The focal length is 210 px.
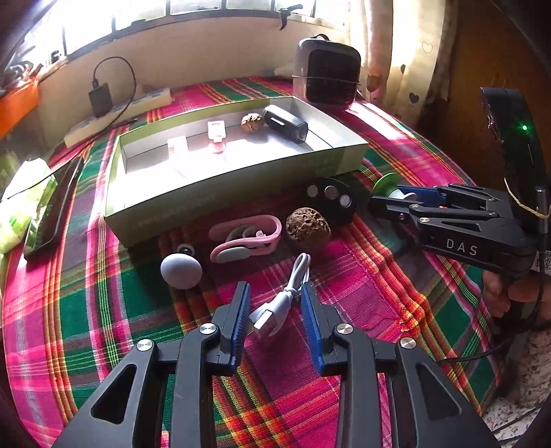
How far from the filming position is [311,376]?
0.099 metres

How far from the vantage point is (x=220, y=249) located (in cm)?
12.6

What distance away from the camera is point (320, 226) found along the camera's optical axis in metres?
0.131

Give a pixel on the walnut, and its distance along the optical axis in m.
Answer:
(307,229), 0.131 m

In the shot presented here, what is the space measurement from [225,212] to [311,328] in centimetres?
11.3

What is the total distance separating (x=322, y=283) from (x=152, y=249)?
12.5cm

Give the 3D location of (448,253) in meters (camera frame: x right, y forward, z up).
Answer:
(0.099, 0.091, -0.011)

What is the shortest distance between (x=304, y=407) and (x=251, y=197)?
15.3 cm

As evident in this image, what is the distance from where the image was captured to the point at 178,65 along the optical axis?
360mm

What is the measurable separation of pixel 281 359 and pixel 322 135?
0.810 feet

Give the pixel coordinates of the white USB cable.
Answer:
[282, 303]

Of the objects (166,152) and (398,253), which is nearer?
(398,253)

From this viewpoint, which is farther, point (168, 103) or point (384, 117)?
point (384, 117)

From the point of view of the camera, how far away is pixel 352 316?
0.401 feet

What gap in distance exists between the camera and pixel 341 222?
15.4 cm

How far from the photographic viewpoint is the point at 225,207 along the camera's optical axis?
0.528ft

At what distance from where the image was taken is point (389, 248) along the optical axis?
0.156 metres

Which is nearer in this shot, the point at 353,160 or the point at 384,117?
the point at 353,160

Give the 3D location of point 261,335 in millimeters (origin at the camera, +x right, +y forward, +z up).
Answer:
(-7, 101, -53)
